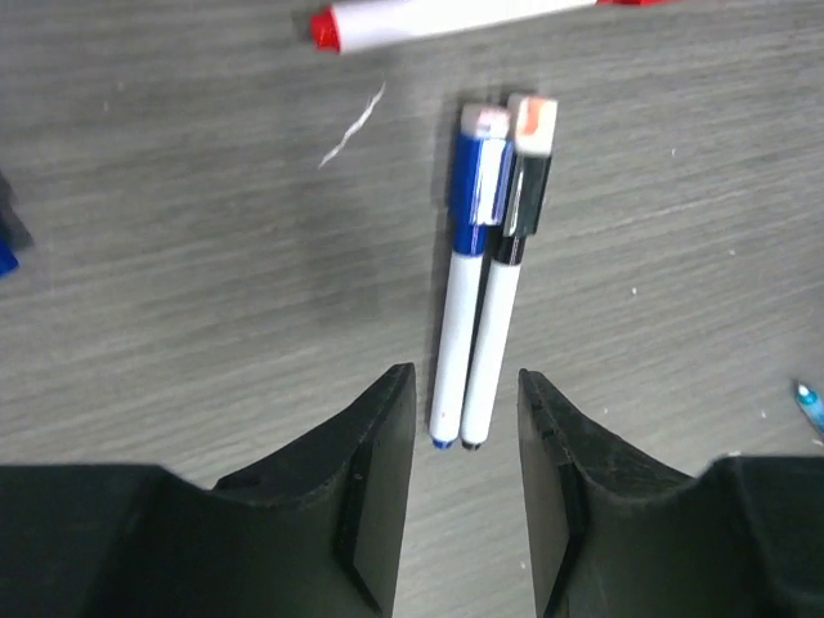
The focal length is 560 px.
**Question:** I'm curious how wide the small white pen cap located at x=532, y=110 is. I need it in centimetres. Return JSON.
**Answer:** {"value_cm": 1.1}

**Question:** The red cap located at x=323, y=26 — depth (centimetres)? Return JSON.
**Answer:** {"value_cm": 12.0}

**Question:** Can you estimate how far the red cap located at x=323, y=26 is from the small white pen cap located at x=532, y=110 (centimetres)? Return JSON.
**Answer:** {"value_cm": 5.4}

